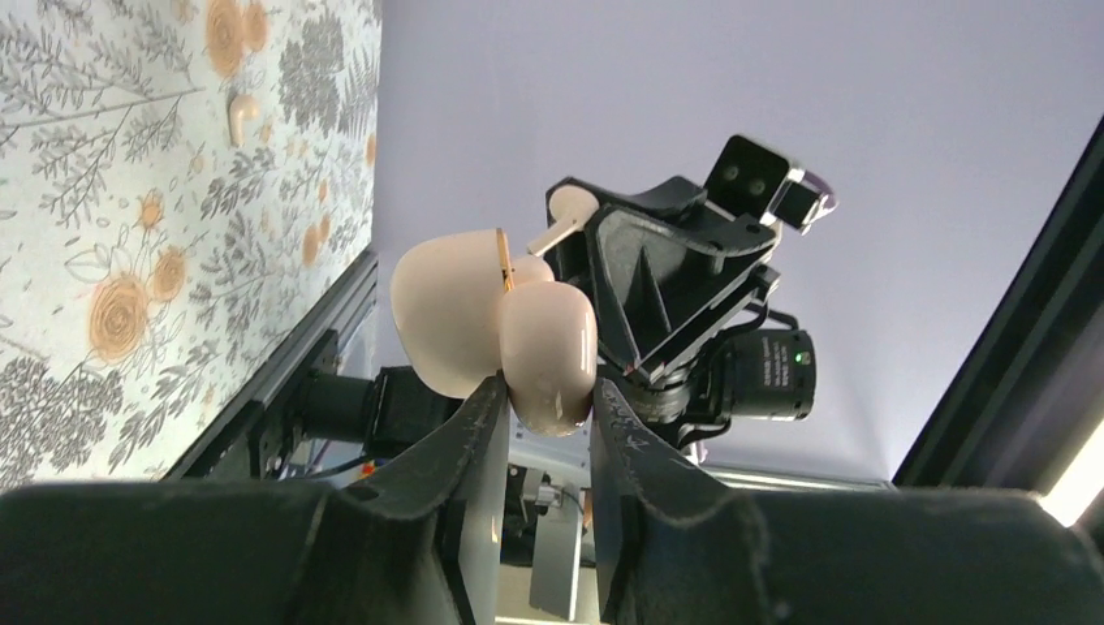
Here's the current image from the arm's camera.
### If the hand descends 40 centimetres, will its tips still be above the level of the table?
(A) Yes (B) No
B

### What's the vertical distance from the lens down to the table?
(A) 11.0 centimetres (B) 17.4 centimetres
B

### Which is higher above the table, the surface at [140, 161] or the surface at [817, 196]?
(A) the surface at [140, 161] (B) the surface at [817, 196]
B

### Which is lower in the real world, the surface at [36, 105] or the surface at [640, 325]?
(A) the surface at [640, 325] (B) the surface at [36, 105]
B

